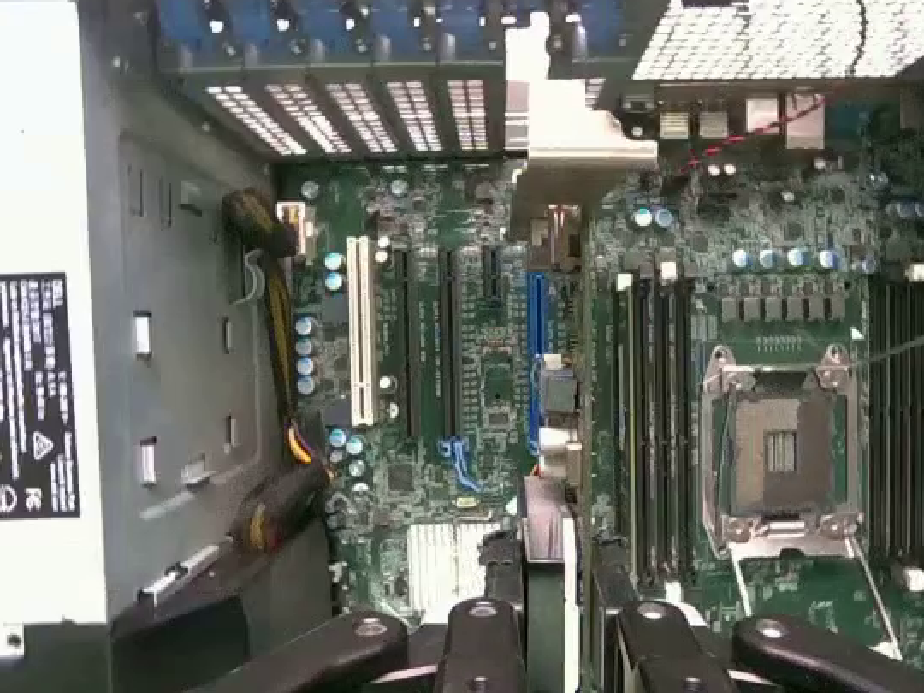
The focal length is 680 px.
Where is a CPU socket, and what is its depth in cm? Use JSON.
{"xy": [777, 423], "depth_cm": 32.0}
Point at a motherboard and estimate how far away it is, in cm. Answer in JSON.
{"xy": [681, 358], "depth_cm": 31.6}
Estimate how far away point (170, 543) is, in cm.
21.3
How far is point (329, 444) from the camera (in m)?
0.317
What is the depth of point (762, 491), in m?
0.320
